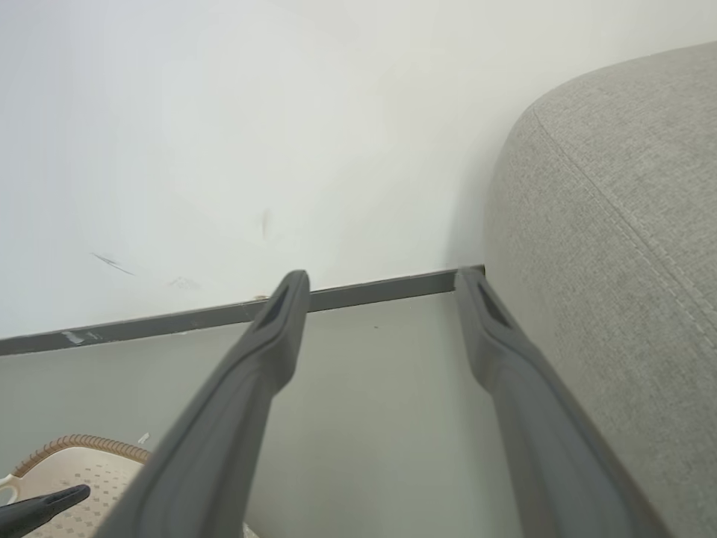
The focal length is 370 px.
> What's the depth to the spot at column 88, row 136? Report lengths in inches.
It's 15.7in away.
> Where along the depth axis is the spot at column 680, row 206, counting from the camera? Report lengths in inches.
The spot at column 680, row 206 sits about 6.3in away.
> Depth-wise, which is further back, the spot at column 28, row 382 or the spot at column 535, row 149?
The spot at column 28, row 382, I'd say.
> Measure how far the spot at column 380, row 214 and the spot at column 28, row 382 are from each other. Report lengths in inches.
Best guess: 27.4in.
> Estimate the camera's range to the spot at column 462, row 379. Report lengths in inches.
The camera is 18.5in from the spot at column 462, row 379.
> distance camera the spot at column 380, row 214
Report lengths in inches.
Somewhere near 18.6in.
